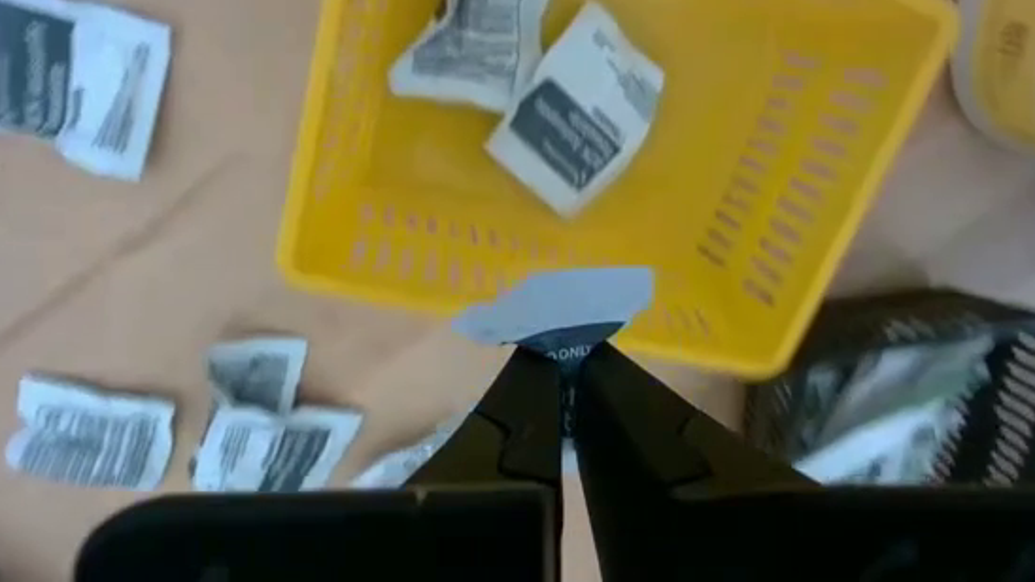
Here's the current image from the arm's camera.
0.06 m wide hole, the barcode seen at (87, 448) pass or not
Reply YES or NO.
YES
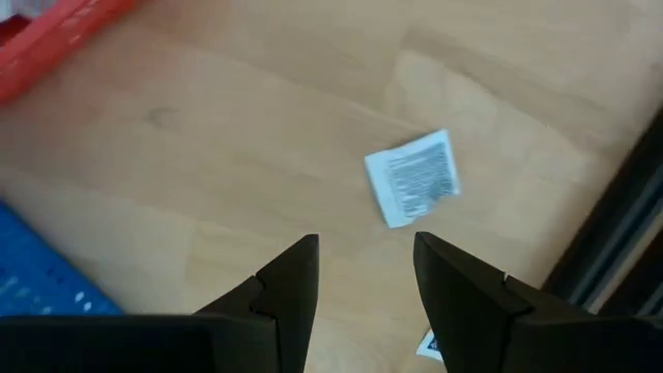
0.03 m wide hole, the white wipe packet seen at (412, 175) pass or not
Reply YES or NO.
NO
